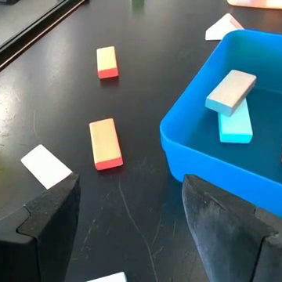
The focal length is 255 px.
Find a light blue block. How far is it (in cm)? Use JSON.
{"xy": [236, 124], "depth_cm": 25.8}
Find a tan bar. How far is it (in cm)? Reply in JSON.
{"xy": [231, 91], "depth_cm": 26.9}
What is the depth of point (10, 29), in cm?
257.5
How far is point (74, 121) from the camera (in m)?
0.331
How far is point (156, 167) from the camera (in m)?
0.265
